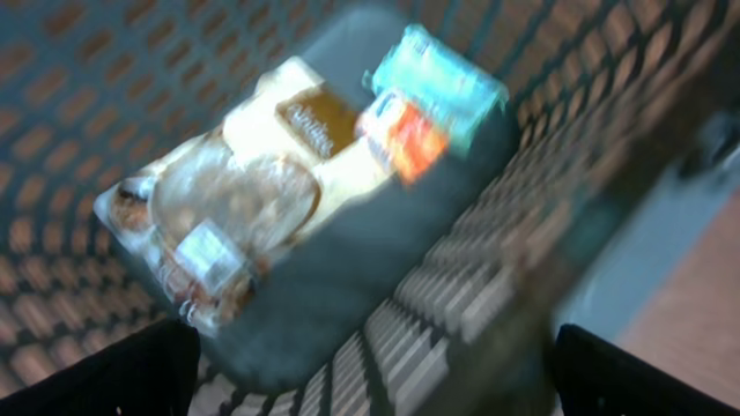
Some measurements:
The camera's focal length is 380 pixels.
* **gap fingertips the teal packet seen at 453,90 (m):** 0.29
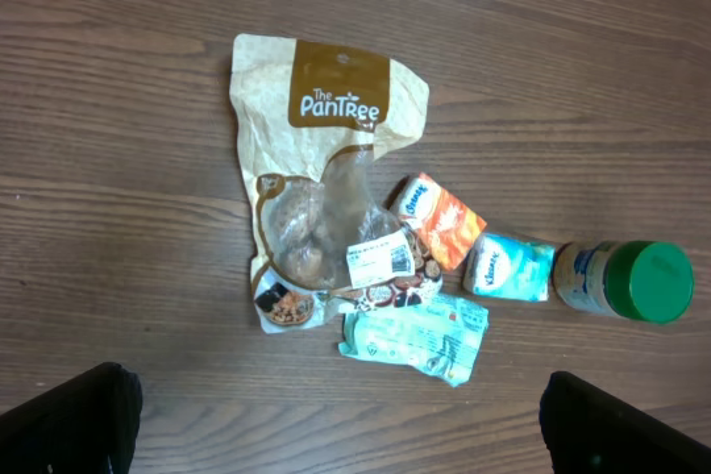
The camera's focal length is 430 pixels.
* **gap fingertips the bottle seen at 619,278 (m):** 0.33
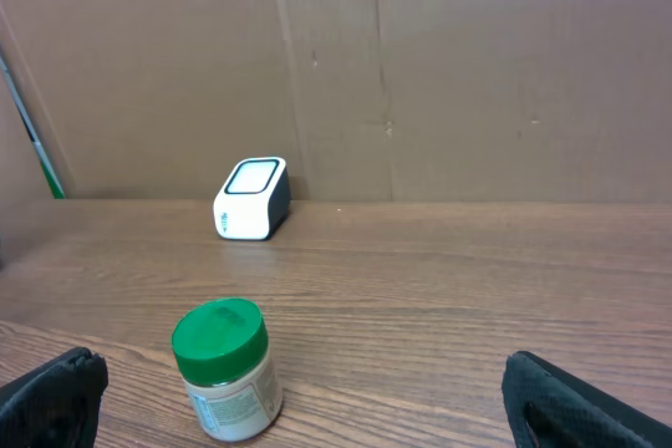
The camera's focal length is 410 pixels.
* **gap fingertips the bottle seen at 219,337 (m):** 0.19
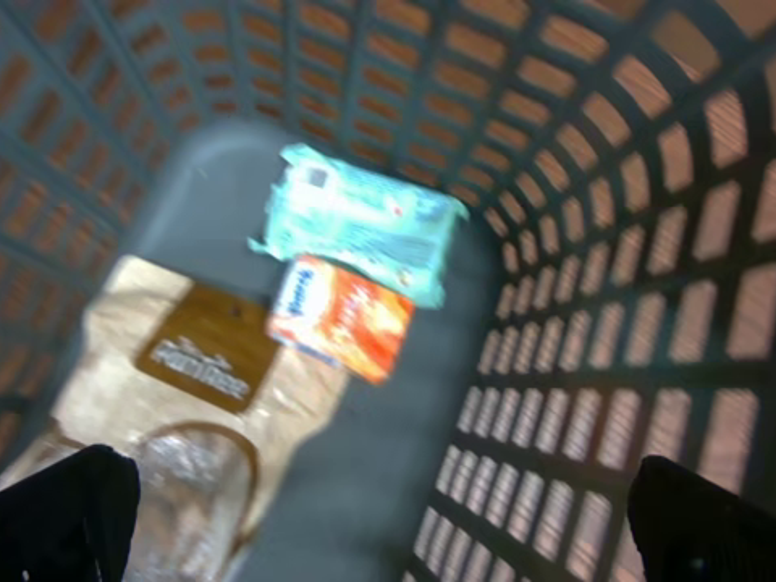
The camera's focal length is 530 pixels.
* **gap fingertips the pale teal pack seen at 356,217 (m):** 0.24
